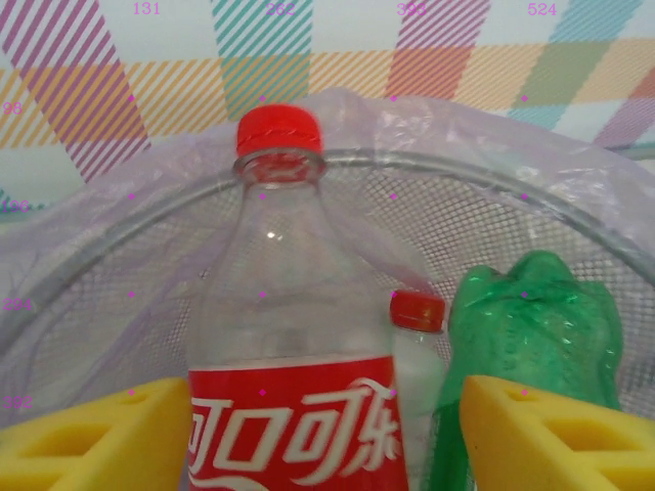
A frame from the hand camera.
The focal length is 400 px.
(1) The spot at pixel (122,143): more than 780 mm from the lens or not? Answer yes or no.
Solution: no
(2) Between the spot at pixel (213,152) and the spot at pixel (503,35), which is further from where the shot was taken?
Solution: the spot at pixel (503,35)
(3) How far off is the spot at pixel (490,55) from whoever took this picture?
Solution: about 433 mm
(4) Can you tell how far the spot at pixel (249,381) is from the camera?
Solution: about 102 mm
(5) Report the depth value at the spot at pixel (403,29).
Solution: about 387 mm
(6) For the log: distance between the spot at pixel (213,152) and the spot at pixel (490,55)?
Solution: about 389 mm
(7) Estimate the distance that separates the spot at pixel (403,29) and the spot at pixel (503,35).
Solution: about 113 mm
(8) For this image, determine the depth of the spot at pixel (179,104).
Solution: about 410 mm
